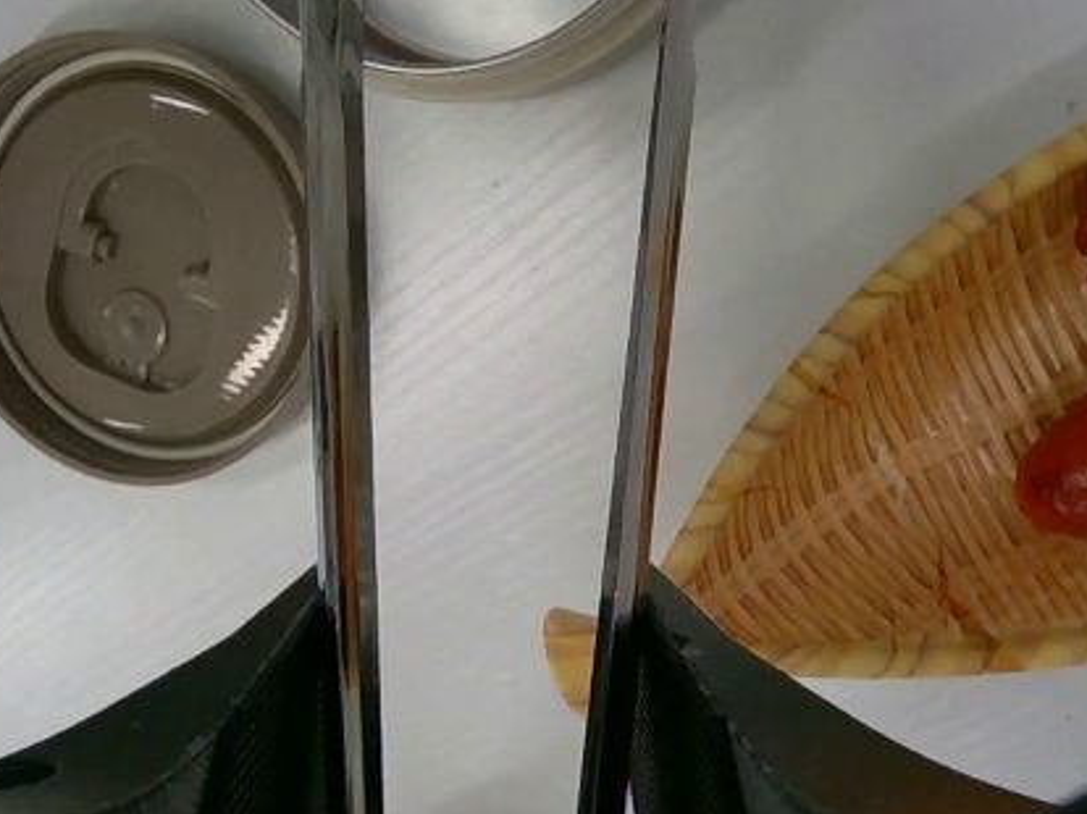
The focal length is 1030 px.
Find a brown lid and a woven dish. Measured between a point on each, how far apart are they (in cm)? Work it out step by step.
Brown lid: at (119, 182), depth ≈ 27.0 cm
Woven dish: at (859, 542), depth ≈ 23.4 cm
Offset in the image plane ≈ 20.4 cm
Depth offset = 27.0 − 23.4 = 3.6 cm
Total distance = √(offset in the image plane² + depth offset²) = √(20.4² + 3.6²) = 20.7 cm
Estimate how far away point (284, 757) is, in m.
0.09
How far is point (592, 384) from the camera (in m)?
0.26
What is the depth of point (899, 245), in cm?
23.2
